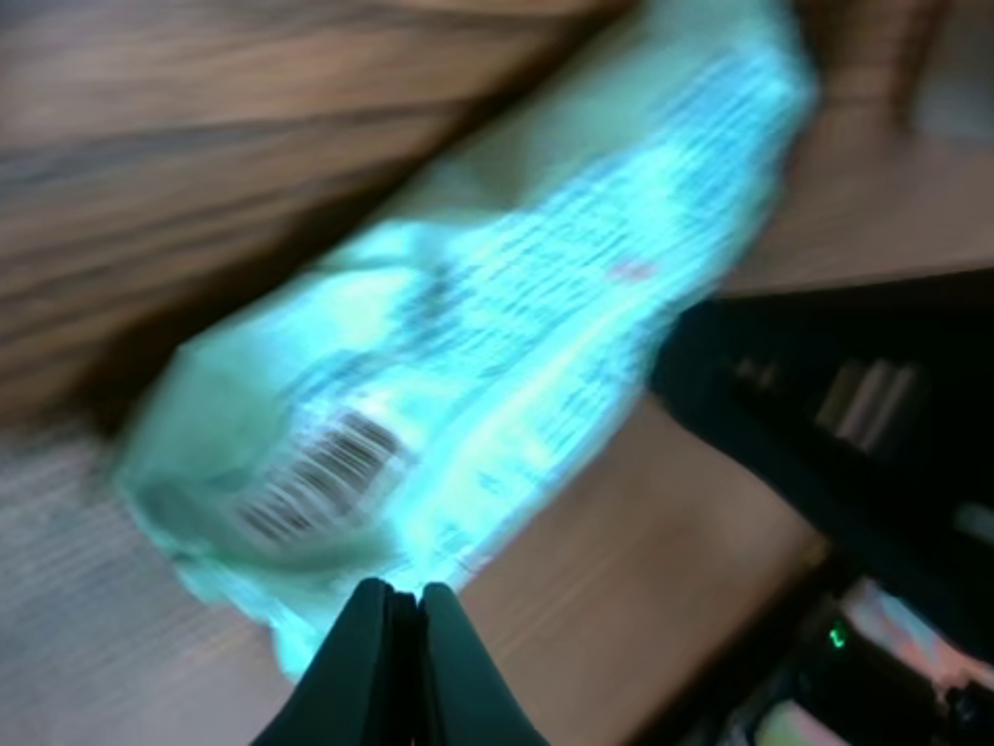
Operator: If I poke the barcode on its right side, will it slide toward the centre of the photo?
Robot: no
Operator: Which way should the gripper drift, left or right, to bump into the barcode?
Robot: left
